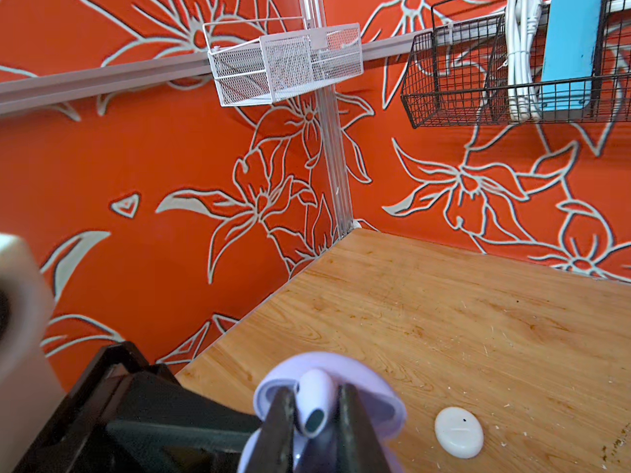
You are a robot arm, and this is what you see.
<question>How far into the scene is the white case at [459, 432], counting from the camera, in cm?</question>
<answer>35.7 cm</answer>
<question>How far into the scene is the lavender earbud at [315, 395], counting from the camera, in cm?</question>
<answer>8.8 cm</answer>
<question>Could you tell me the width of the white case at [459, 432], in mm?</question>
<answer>49 mm</answer>
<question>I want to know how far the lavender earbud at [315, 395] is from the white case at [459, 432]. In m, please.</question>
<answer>0.358 m</answer>
